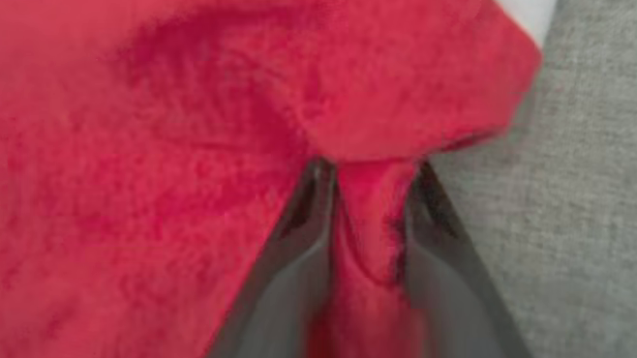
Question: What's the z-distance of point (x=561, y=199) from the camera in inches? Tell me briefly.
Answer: About 3.3 in from the camera.

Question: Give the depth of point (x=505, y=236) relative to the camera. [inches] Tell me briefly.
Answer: About 3.4 in from the camera.

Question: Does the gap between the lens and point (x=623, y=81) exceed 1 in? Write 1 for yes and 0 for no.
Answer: 1

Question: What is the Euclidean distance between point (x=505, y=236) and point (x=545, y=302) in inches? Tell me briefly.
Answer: Roughly 0.5 in.

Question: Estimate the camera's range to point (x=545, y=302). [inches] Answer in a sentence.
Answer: The depth is 3.3 in.

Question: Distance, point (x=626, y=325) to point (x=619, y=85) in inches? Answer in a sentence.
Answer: It's about 1.7 in.

